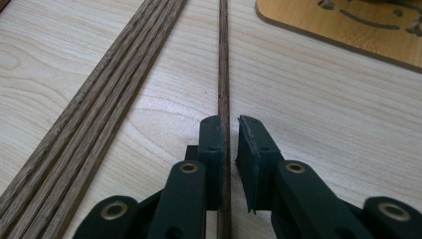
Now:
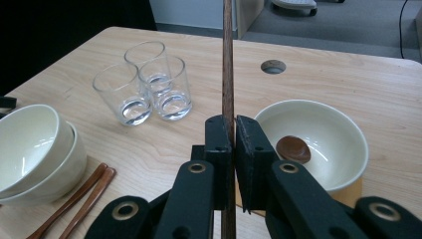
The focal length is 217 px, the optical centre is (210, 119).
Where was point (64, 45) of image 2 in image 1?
out of view
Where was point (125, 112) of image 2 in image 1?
out of view
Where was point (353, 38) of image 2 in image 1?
out of view
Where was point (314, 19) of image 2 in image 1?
out of view
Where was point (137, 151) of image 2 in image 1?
out of view
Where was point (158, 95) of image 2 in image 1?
out of view
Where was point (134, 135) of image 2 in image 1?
out of view
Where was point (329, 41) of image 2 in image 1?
out of view
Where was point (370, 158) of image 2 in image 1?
out of view
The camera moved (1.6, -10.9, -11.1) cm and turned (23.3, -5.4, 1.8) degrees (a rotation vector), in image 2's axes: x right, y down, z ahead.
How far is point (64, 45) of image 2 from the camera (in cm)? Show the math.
Match in image 1: out of view, so can't triangulate
Depth by eye ≈ 138.6 cm
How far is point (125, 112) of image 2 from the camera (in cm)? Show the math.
Match in image 1: out of view, so can't triangulate
Depth by eye ≈ 35.4 cm
